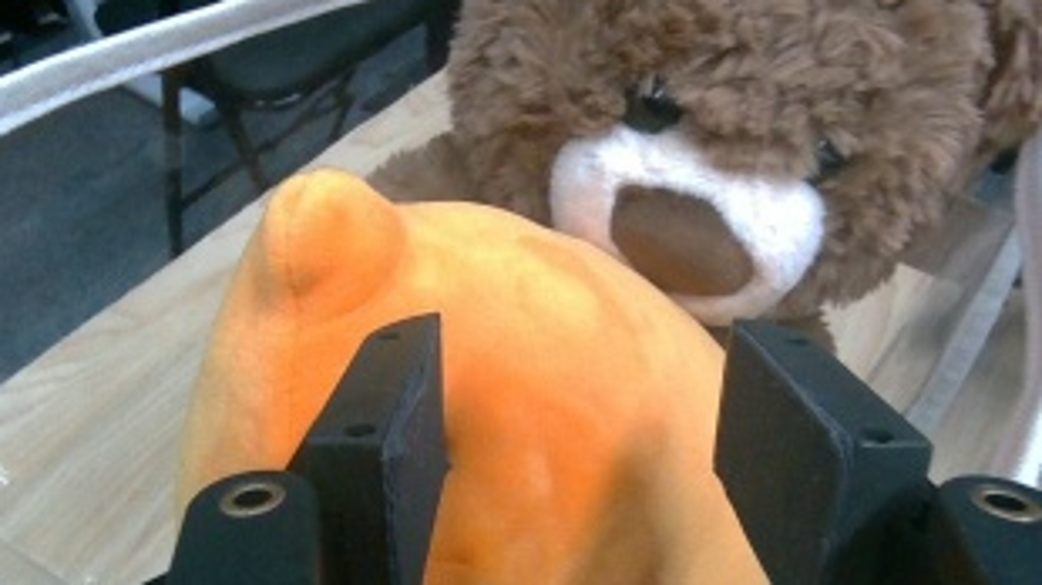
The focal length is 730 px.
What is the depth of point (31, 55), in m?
1.742
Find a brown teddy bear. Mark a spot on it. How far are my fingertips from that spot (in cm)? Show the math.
Where the fingertips would meet: pixel (580, 402), depth: about 11.4 cm
Brown teddy bear: pixel (764, 102), depth: about 14.2 cm
Ahead = object depth - fingertip depth = 14.2 - 11.4 = 2.8 cm
Right of the fingertips: about 3.8 cm
Down from the fingertips: about -5.7 cm
Distance = sqrt(ahead^2 + right^2 + down^2) = sqrt(2.8^2 + 3.8^2 + (-5.7)^2) = 7.4 cm
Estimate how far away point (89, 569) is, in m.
0.311
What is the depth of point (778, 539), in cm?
8.9
